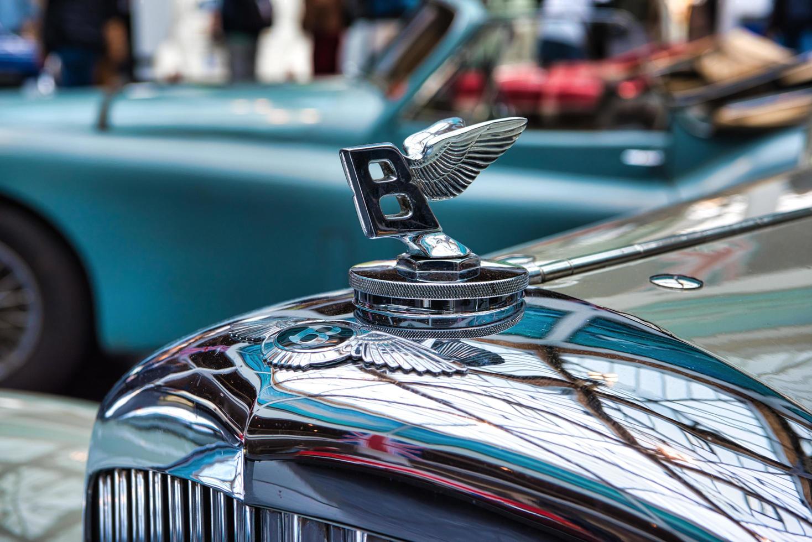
Operator: Estimate the actual length of the circular badge emblem. A rough figure will do.
Robot: 0.03 m
Operator: Could you tell me how long the knurled chrome cap ring at column 427, row 290 is in the real world? A rough figure will do.
Robot: 0.08 m
Operator: Please tell me the depth of the circular badge emblem as seen from the camera. A rough figure will do.
Robot: 0.53 m
